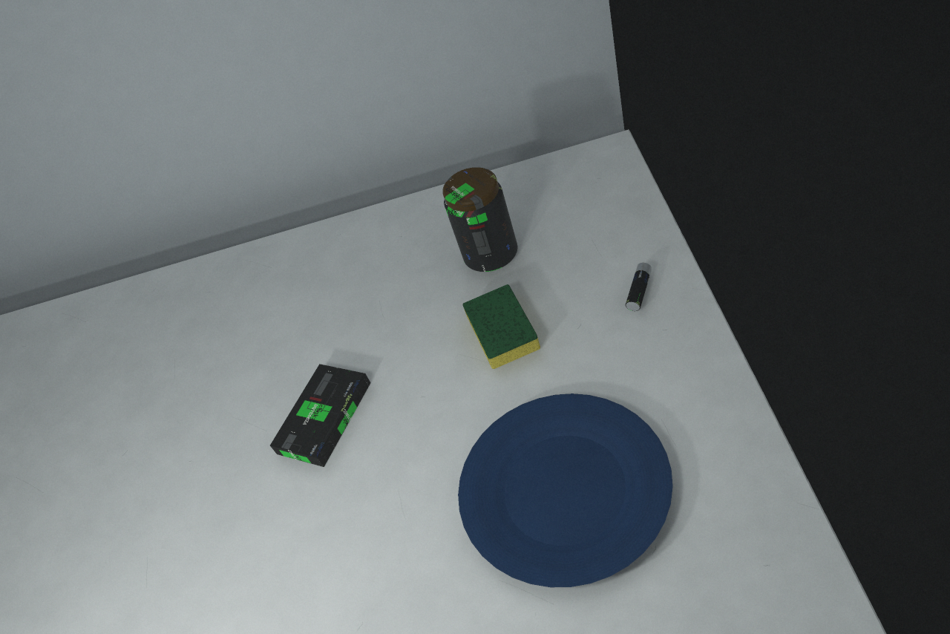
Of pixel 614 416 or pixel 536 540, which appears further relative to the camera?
pixel 614 416

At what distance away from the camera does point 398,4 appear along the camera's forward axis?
3.564 ft

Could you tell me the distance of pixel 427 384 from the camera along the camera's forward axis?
3.172 feet

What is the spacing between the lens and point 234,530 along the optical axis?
896 millimetres

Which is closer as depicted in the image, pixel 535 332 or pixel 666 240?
pixel 535 332

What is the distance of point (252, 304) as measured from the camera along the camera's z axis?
3.733 feet

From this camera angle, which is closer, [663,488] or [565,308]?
[663,488]

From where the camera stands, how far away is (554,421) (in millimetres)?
877

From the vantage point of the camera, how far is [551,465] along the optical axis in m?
0.849

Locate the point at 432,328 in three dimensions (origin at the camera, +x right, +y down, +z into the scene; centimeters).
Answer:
(-5.5, 1.5, 102.5)

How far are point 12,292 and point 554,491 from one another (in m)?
1.026

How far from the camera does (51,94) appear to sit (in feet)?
3.620

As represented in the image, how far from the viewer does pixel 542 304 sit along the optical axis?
100.7 centimetres

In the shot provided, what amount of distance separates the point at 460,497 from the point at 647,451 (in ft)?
0.658

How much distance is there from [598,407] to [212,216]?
0.749 meters

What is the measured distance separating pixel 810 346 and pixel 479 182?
3.495ft

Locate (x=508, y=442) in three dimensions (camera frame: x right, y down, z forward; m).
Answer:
(0.037, 0.138, 0.873)
